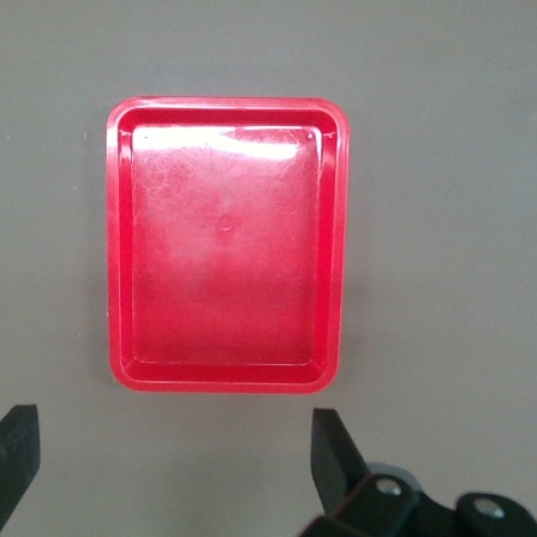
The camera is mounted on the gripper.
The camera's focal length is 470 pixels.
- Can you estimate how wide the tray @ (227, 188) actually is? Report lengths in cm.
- 26.4 cm
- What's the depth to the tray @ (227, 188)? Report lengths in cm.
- 53.8 cm
